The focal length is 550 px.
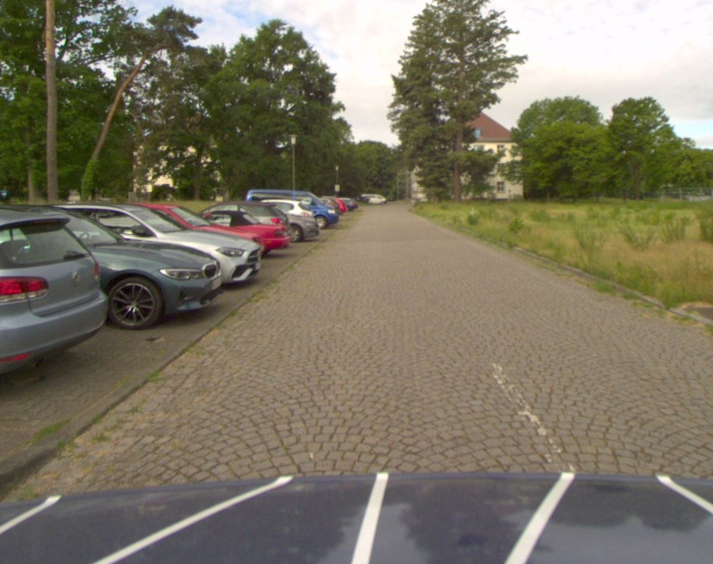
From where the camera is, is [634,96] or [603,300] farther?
[634,96]

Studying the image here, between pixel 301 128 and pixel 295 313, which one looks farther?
pixel 301 128

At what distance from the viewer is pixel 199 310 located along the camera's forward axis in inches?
282

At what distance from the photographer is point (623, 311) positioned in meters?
8.08

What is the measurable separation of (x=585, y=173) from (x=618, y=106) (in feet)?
34.4

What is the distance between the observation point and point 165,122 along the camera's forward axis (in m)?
51.3

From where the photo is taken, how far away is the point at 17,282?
4509 millimetres

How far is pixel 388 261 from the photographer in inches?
548

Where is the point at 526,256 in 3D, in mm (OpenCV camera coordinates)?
(4612, -691, 14579)

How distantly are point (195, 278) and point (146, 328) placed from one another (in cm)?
82

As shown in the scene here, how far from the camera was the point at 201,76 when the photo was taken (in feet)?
173

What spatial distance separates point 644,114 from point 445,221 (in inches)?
1309

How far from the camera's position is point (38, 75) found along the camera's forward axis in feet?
162

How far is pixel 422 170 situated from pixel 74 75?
39.0m

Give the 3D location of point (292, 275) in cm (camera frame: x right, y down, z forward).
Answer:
(-139, -19, 1240)

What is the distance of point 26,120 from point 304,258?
144 feet

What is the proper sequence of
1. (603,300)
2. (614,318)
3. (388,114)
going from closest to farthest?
(614,318) < (603,300) < (388,114)

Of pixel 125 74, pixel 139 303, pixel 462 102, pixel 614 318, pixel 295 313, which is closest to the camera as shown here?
pixel 139 303

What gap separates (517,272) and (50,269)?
922 centimetres

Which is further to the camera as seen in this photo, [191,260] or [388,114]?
[388,114]

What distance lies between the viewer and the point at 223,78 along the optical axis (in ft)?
201

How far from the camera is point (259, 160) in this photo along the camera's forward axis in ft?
246

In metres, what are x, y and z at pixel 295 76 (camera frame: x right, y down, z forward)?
(-8.25, -27.97, 72.08)
